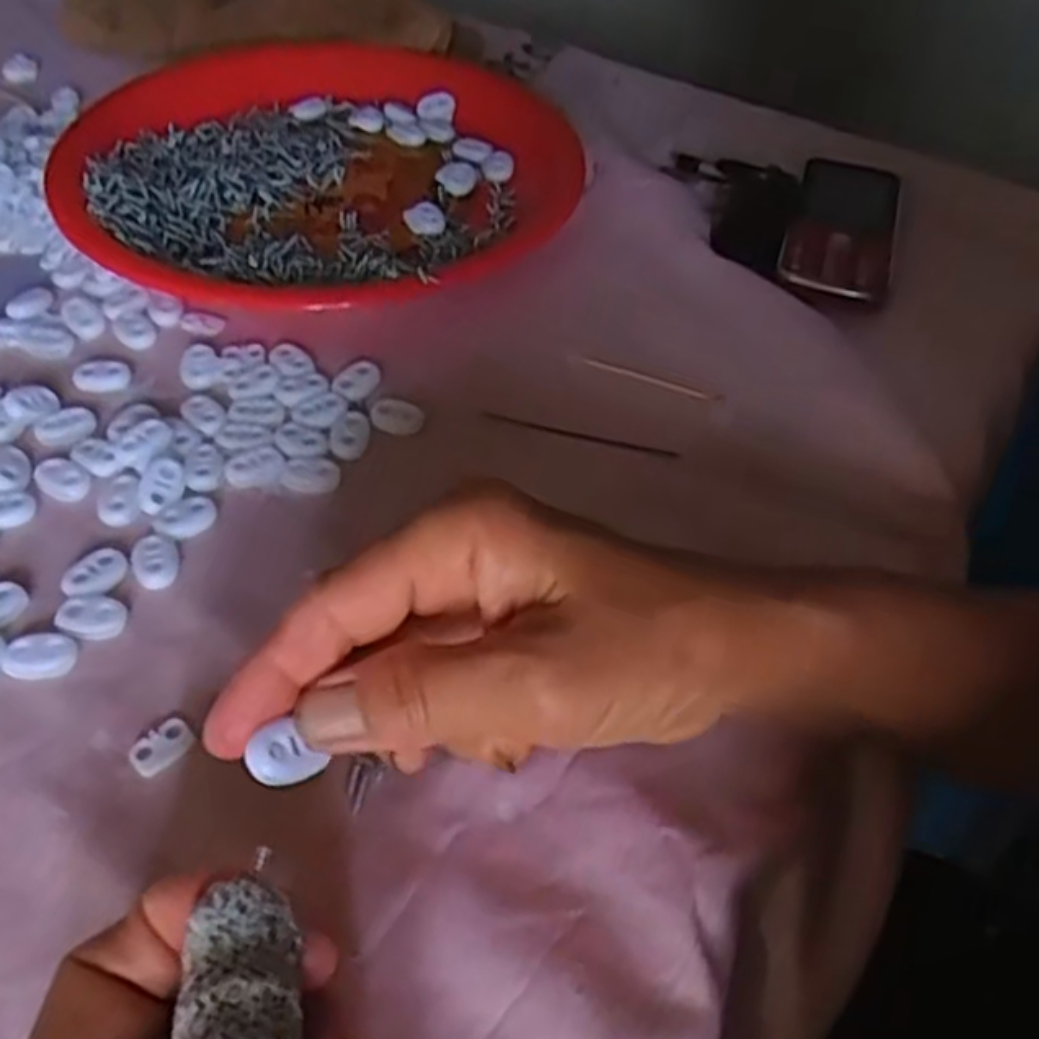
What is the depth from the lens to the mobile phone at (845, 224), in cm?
51.1
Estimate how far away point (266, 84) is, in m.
0.509
